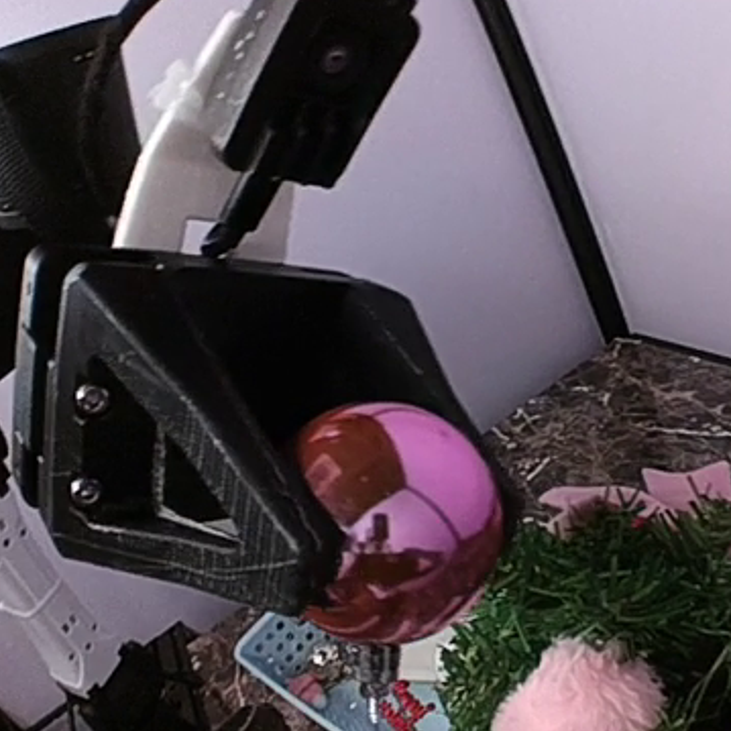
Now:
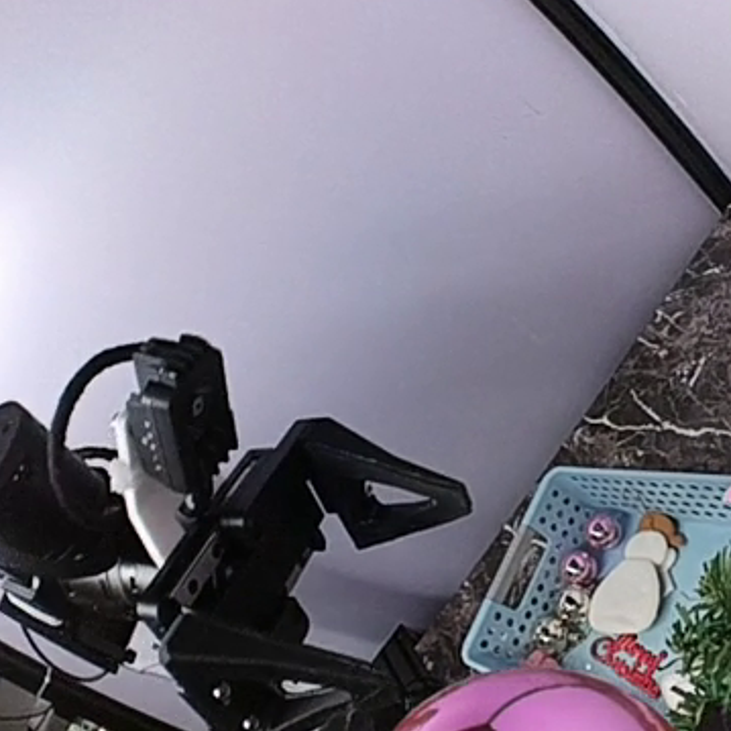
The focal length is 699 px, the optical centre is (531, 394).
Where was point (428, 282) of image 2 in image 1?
hidden
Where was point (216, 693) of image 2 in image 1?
moved
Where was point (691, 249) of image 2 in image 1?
[568, 365]
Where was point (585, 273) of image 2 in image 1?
[464, 353]
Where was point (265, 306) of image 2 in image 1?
hidden
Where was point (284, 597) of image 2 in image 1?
moved
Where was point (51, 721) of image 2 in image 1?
out of view
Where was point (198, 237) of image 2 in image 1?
hidden
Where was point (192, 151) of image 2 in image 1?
hidden
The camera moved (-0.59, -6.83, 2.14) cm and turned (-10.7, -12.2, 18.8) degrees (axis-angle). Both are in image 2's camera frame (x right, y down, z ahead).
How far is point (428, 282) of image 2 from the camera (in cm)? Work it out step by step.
Match in image 1: hidden, so can't triangulate
Estimated depth: about 77.5 cm
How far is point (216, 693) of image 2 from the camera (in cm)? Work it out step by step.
Match in image 1: it moved, so can't triangulate
Estimated depth: about 22.0 cm
